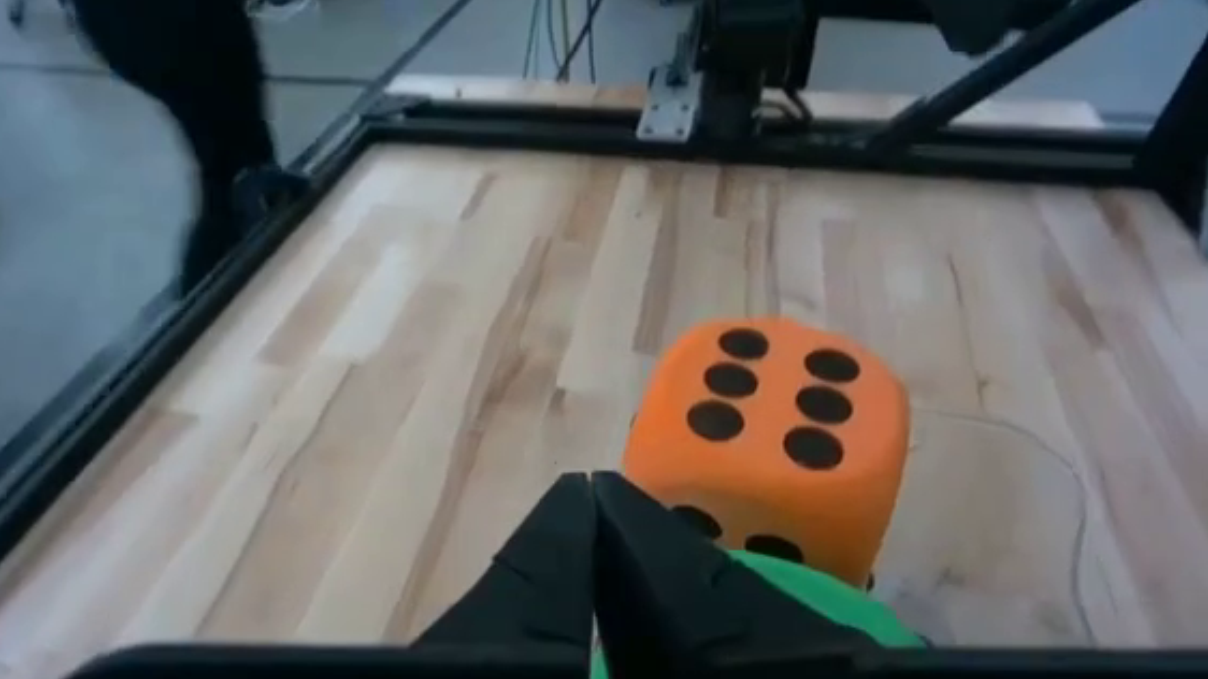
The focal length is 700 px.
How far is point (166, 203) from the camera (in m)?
2.63
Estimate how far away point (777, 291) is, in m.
0.52
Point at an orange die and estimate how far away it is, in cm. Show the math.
Position in the image: (768, 441)
Edge pixels: (646, 397), (899, 478)
Apparent size = √((899 − 646)² + (478 − 397)²) = 266 px
True size ≈ 7.7 cm
Distance = focal length × true size ÷ apparent size = 700 × 7.7 ÷ 266 = 20.3 cm
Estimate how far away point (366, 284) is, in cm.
55.7
